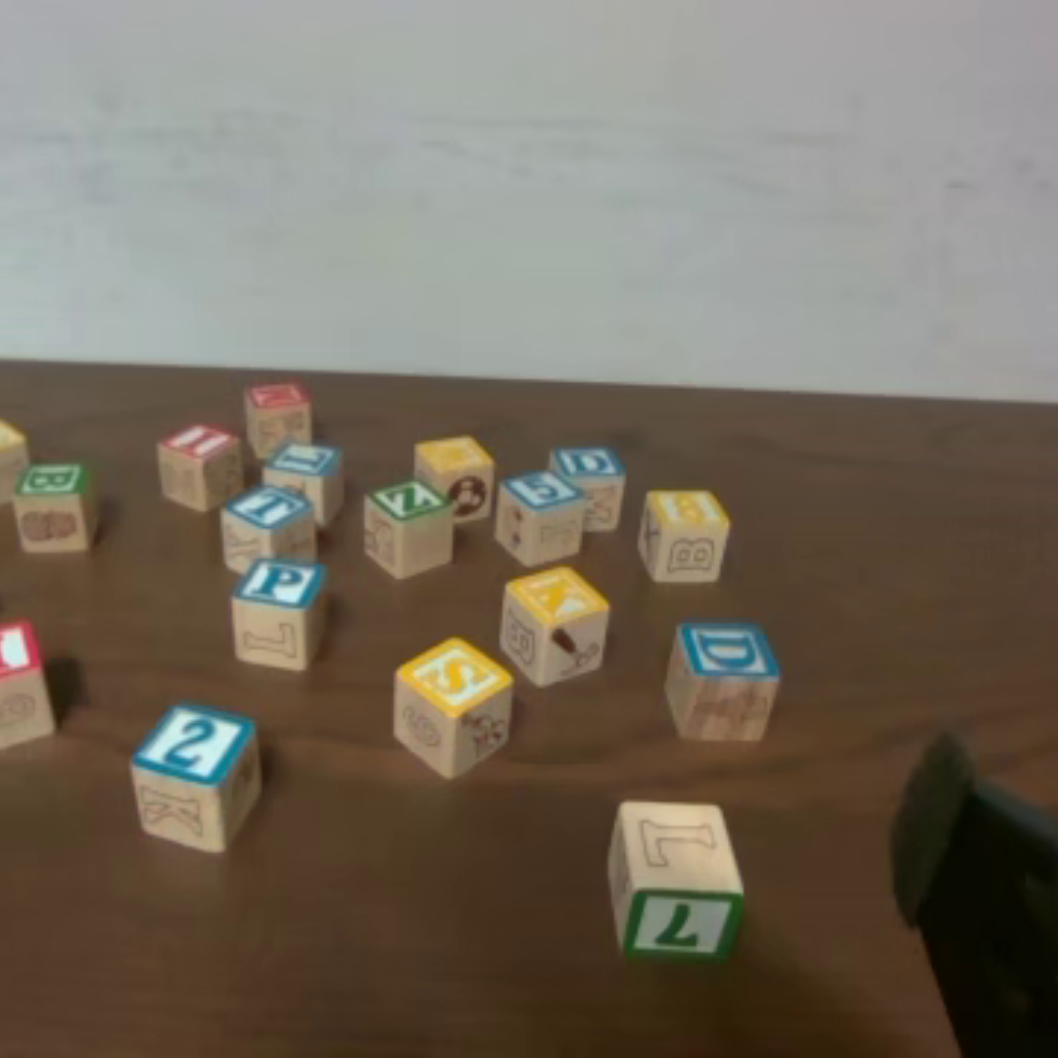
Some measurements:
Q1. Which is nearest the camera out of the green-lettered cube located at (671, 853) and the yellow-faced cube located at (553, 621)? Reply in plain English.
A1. The green-lettered cube, I think.

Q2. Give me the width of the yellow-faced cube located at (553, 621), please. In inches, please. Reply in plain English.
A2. Looks like 1.5 inches.

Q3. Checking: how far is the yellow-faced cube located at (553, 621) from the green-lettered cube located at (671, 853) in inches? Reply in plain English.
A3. Roughly 4.1 inches in a straight line.

